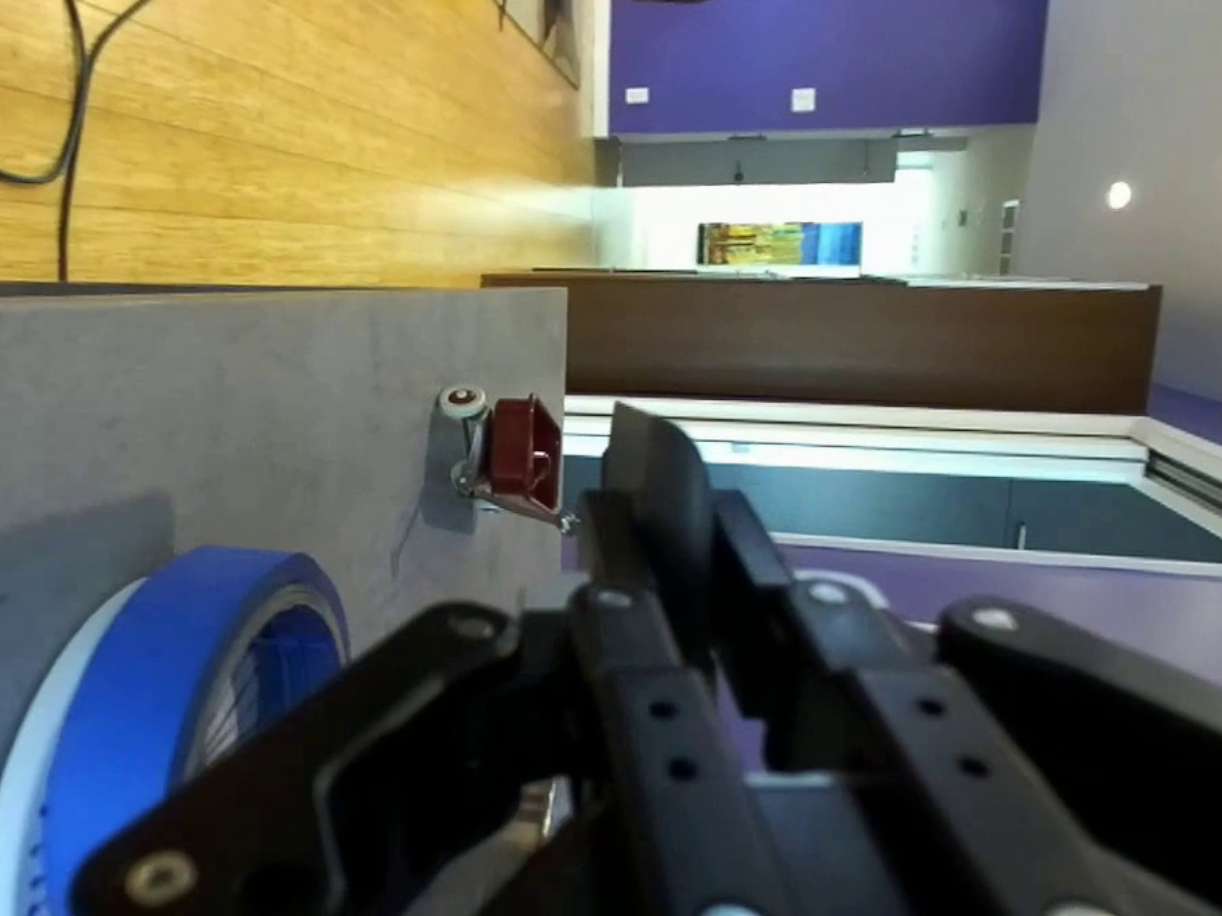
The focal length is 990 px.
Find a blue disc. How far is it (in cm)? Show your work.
Position in the image: (233, 610)
Opposite edges: (39, 808), (313, 561)
Apparent span = sqrt((313 - 39)^2 + (808 - 561)^2) = 369 px
True span: about 8.2 cm
Distance = focal length * true span / apparent span = 990 * 8.2 / 369 = 22.0 cm
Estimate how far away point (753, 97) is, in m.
5.04
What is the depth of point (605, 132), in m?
5.36
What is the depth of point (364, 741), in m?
0.10
